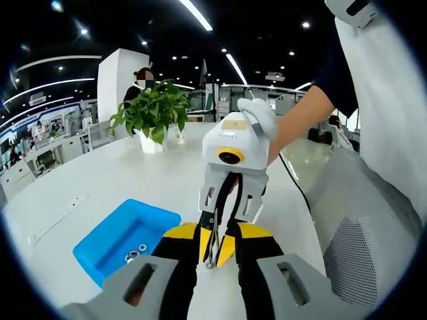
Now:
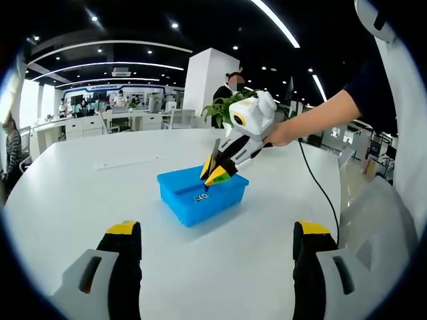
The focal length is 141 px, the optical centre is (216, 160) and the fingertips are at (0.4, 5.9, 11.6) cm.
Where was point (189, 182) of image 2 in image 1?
[115, 234]
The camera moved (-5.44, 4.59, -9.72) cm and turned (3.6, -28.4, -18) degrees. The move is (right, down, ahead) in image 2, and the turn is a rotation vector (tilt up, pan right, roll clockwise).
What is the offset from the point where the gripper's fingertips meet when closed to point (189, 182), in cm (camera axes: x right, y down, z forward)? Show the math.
Match in image 1: (115, 234)
Lens distortion: too large to triangulate
Estimated depth ~ 33.3 cm
Right of the camera ~ -6.5 cm
Down from the camera ~ 5.3 cm
From the fingertips = (right, down, depth) - fingertips = (-6.5, 5.3, 33.3) - (0.4, 5.9, 11.6) = (-6.9, -0.6, 21.7) cm
Between the fingers? no
